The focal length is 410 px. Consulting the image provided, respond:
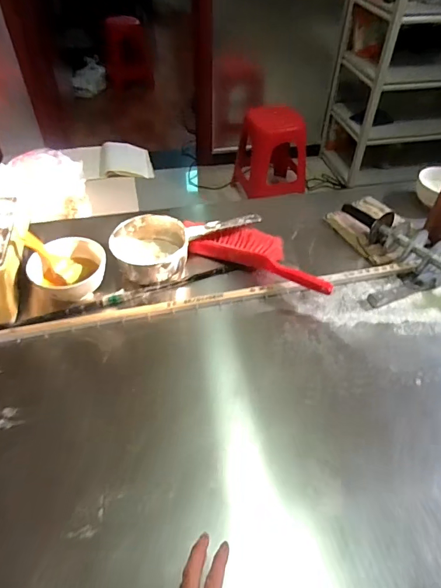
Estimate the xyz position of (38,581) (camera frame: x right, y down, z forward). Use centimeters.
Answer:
(-23.9, 37.7, 53.2)

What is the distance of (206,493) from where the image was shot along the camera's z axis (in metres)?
0.617

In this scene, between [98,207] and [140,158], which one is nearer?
[98,207]

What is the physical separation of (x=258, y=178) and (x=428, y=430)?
206.2 centimetres

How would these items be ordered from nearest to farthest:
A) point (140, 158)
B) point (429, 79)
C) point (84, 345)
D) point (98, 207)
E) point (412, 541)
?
point (412, 541), point (84, 345), point (98, 207), point (140, 158), point (429, 79)

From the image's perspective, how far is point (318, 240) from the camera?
101.1cm

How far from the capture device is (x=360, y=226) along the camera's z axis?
1.063 metres

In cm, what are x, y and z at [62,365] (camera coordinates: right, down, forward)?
(-29.9, 13.5, 76.9)

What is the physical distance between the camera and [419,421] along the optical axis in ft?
2.261

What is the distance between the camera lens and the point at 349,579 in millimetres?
541

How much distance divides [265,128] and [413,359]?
1889mm

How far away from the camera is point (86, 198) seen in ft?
4.560

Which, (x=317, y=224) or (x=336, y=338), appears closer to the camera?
(x=336, y=338)

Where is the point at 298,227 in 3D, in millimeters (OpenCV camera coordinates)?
(205, -173, 1058)

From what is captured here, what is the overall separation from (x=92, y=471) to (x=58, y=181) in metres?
1.004

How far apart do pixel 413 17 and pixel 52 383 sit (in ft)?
8.479

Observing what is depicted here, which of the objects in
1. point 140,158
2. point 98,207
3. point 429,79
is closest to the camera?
point 98,207

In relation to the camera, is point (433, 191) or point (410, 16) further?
point (410, 16)

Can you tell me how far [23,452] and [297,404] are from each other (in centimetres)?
45.8

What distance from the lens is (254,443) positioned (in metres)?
0.668

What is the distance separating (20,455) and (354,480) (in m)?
0.528

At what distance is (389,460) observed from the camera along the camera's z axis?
646 mm

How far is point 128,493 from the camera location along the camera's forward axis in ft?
2.005
